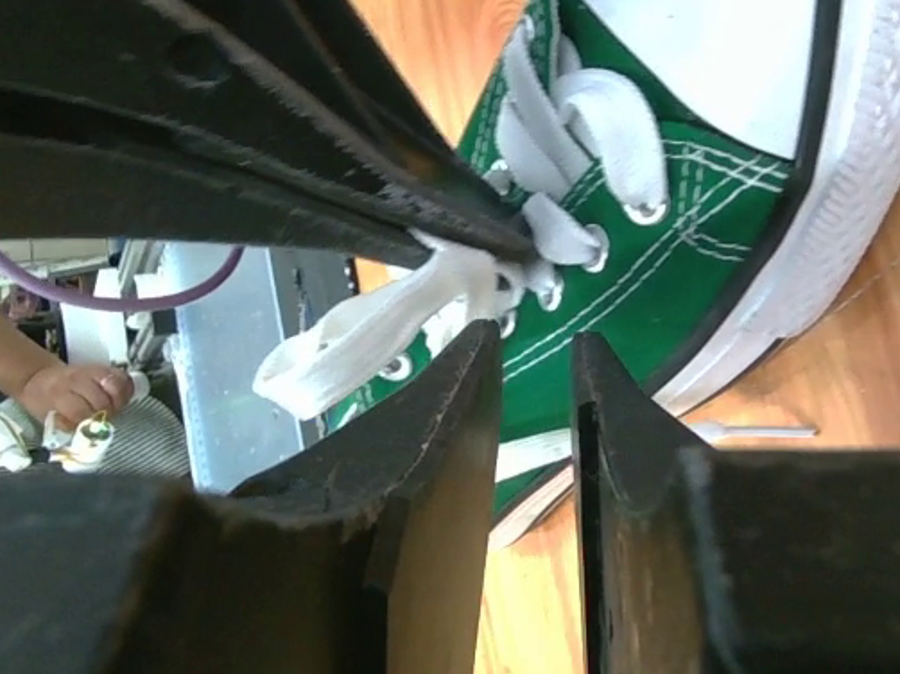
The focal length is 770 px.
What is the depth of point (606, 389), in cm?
10.7
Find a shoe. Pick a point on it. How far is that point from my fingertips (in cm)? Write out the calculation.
Where the fingertips would meet: pixel (533, 340), depth ≈ 14.9 cm
Shoe: pixel (701, 115), depth ≈ 13.3 cm
Forward = object depth − fingertip depth = 13.3 − 14.9 = -1.6 cm
Right of the fingertips ≈ 3.0 cm
Down from the fingertips ≈ -4.1 cm
Total distance = √(forward² + right² + down²) = √((-1.6)² + 3.0² + (-4.1)²) = 5.3 cm
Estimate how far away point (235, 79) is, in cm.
11.6
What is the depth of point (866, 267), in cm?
15.2
